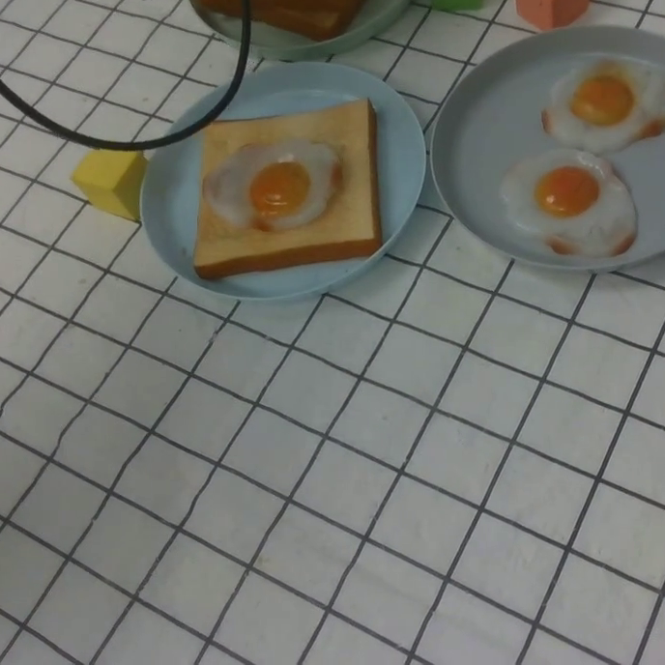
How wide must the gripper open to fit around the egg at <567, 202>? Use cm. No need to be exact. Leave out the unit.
8
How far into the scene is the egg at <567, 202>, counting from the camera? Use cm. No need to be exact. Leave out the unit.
52
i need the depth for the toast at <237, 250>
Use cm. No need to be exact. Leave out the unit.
54
